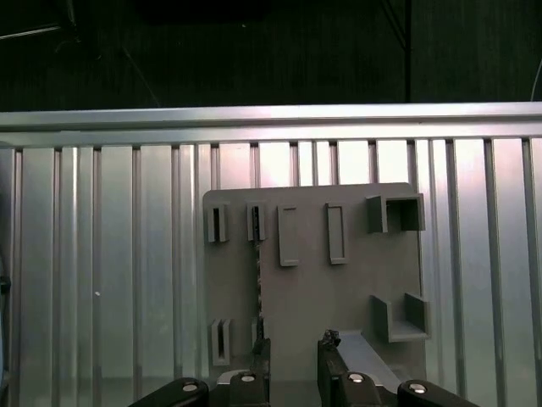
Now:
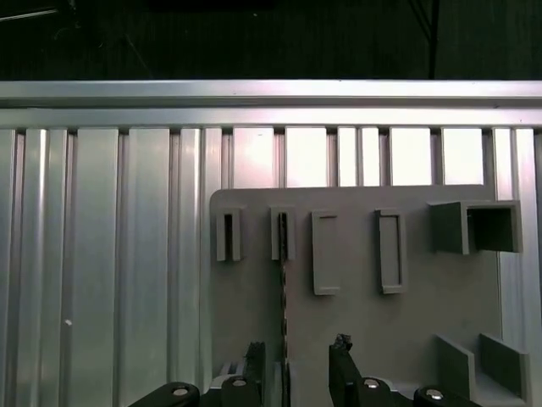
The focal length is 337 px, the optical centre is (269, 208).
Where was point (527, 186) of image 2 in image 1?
[441, 181]
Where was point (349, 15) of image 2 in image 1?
[330, 25]
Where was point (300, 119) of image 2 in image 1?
[269, 135]
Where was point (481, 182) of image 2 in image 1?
[406, 180]
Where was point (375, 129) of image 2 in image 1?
[326, 142]
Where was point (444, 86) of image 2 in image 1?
[377, 108]
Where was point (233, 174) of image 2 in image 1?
[220, 178]
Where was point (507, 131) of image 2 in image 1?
[426, 141]
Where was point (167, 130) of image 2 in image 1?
[169, 146]
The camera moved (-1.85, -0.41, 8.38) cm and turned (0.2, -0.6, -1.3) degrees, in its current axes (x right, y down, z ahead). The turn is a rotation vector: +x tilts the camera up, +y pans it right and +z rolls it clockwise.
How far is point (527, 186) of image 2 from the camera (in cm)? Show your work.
Match in image 1: (441, 181)
Lens distortion: small
Corrected for the turn = (441, 181) rotated by (-0.2, 0.6, 1.3) degrees = (446, 186)
Parallax in x = 446 - 527 = -81 px
Pixels from centre = 446 - 269 = 177 px
Depth = (focal length * move right - pixels from centre * move ahead) / parallax = (337 * (-1.85) - 177 * 8.38) / (-81) = (-623.45 - 1483.26) / (-81) = -2106.71 / (-81) = 26.0 cm
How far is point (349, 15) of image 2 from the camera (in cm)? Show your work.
Match in image 1: (330, 25)
Lens distortion: small
Corrected for the turn = (330, 25) rotated by (-0.2, 0.6, 1.3) degrees = (338, 28)
Parallax in y = 28 - 15 = 13 px
Pixels from centre = 28 - 208 = -180 px
Depth = (focal length * move down - pixels from centre * move ahead) / parallax = (337 * (-0.41) - (-180) * 8.38) / 13 = (-138.17 - (-1508.4)) / 13 = 1370.23 / 13 = 105.4 cm
